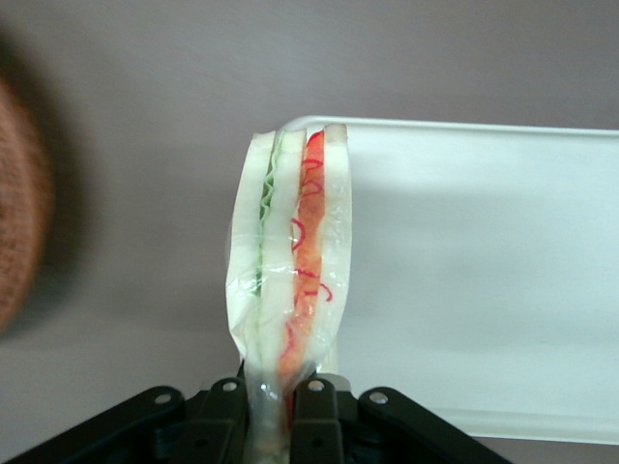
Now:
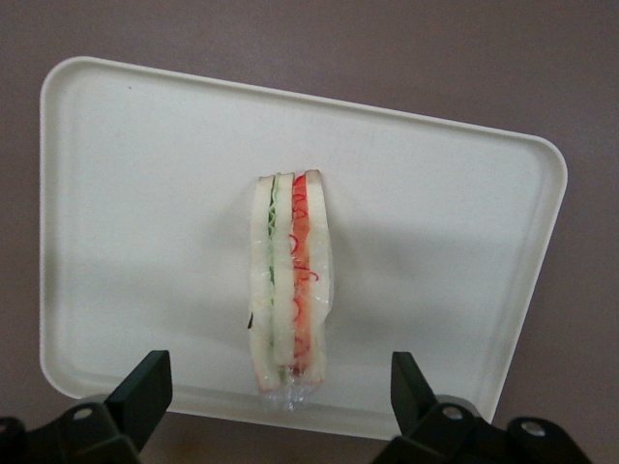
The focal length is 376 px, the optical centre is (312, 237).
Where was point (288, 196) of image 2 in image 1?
moved
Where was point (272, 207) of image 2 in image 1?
moved
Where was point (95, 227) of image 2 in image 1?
hidden
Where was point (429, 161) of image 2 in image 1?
out of view
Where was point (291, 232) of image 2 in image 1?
moved
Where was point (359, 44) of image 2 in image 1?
[578, 64]
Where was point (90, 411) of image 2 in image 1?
on the gripper
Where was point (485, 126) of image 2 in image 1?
out of view
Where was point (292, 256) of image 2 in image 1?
moved
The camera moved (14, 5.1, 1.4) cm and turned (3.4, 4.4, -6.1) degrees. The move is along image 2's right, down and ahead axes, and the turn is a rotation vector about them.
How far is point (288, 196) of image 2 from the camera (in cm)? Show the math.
In image 1: it moved, so can't triangulate
Estimated depth ≈ 26.0 cm
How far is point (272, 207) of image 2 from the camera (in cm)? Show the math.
In image 1: it moved, so can't triangulate
Estimated depth ≈ 25.5 cm
